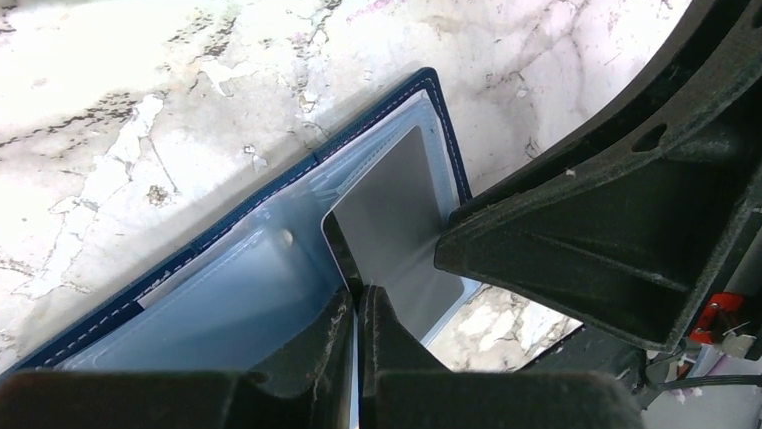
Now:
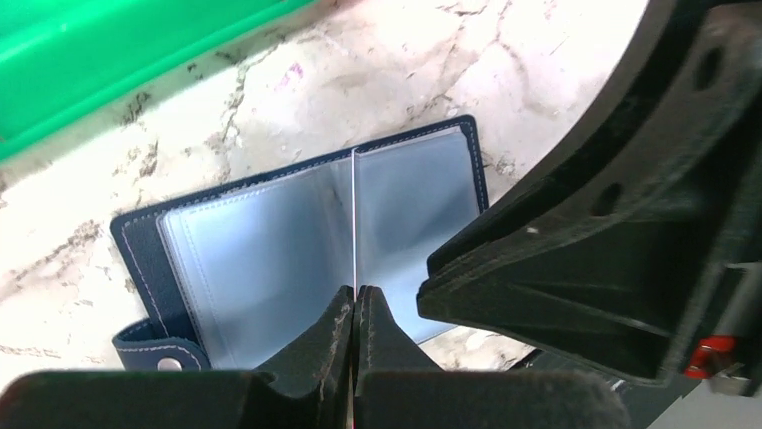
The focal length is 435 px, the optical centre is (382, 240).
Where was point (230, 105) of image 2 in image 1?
[326, 4]
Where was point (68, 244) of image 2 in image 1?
[86, 117]
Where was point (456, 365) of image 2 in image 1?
[466, 366]
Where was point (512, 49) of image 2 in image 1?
[579, 48]
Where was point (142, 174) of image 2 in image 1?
[206, 52]
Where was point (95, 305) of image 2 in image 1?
[101, 211]
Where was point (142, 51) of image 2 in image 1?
out of view
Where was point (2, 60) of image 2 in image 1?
out of view
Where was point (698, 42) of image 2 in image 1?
moved
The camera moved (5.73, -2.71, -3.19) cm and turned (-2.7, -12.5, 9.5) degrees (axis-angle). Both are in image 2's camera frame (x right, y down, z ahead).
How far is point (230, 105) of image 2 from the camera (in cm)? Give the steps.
In image 1: (326, 4)
Lens distortion: small
Corrected for the turn = (326, 4) rotated by (2.7, 12.5, -9.5) degrees = (380, -15)
Shift in x = 380 - 230 = 150 px
Pixels from centre = 380 - 382 = -2 px
Depth = (focal length * move right - pixels from centre * move ahead) / shift = (435 * 5.73 - (-2) * (-3.19)) / 150 = (2492.55 - 6.38) / 150 = 2486.17 / 150 = 16.6 cm
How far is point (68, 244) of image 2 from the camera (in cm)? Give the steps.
In image 1: (86, 117)
Lens distortion: small
Corrected for the turn = (86, 117) rotated by (2.7, 12.5, -9.5) degrees = (191, 148)
Shift in x = 191 - 68 = 123 px
Pixels from centre = 191 - 382 = -191 px
Depth = (focal length * move right - pixels from centre * move ahead) / shift = (435 * 5.73 - (-191) * (-3.19)) / 123 = (2492.55 - 609.29) / 123 = 1883.26 / 123 = 15.3 cm
